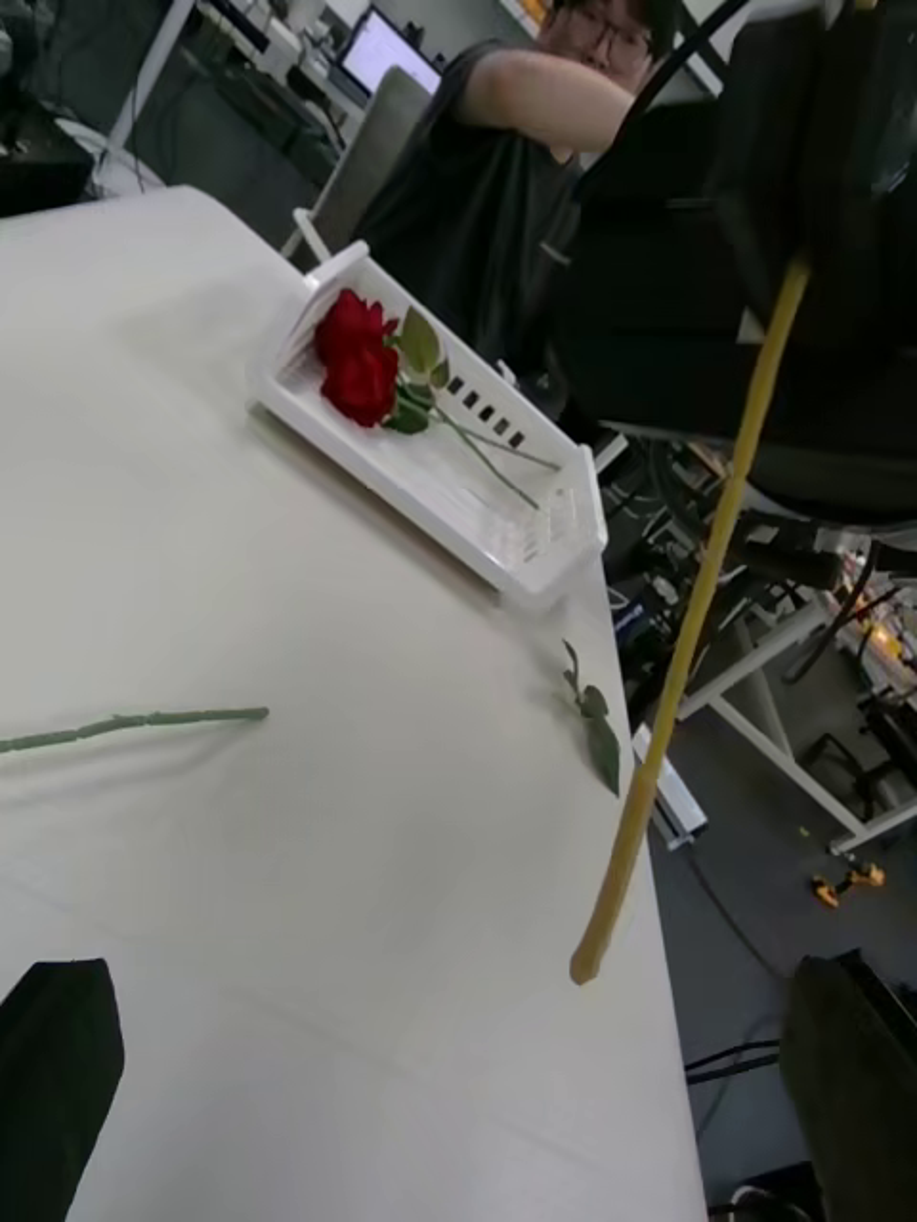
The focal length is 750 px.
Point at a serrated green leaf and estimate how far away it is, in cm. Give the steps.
Location: (419, 340)
Edge pixels: (419, 314), (419, 371)
Apparent span = 371 − 314 = 57 px
Actual span ≈ 6.3 cm
Distance from the camera = focal length × actual span ÷ apparent span = 750 × 6.3 ÷ 57 = 82.9 cm
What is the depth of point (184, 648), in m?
0.441
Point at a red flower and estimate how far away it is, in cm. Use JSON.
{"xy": [362, 375], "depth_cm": 74.1}
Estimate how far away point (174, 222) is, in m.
0.819
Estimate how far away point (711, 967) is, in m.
2.093
